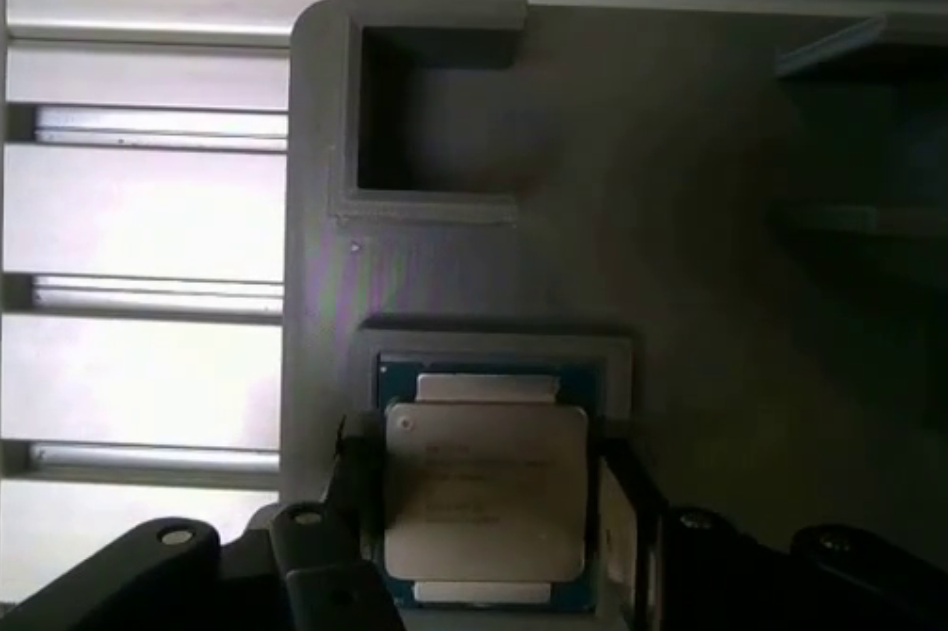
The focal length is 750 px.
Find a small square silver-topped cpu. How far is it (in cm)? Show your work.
Location: (487, 481)
Opposite edges: (486, 402), (486, 582)
Size in the image = 582 − 402 = 180 px
Real size ≈ 3.8 cm
Depth = focal length × real size ÷ size in the image = 750 × 3.8 ÷ 180 = 15.8 cm
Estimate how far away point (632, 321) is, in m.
0.17
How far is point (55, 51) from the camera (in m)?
0.17
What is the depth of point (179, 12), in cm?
17.0
